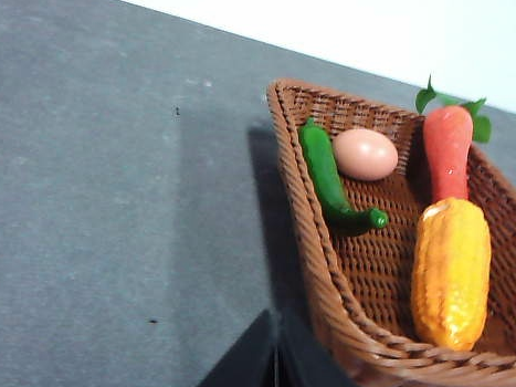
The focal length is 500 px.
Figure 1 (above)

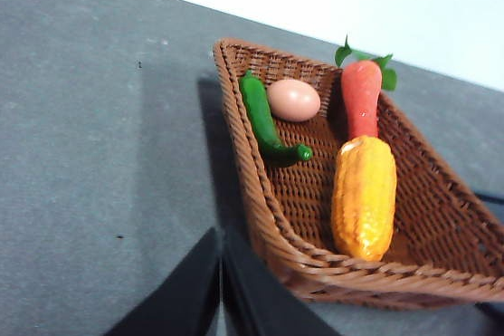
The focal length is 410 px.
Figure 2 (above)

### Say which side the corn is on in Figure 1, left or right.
right

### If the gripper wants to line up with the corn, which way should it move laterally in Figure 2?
right

